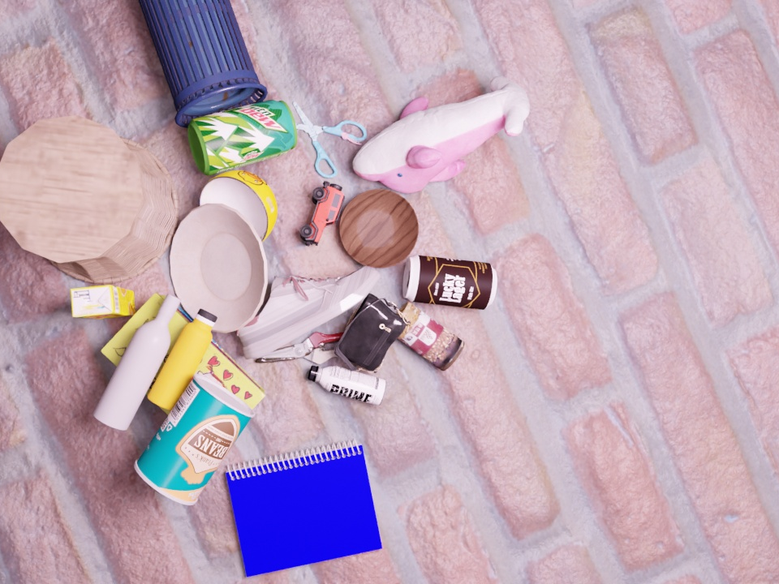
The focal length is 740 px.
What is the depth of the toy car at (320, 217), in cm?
111.9
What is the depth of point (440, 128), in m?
1.033
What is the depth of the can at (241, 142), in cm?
108.9
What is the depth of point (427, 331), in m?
1.091
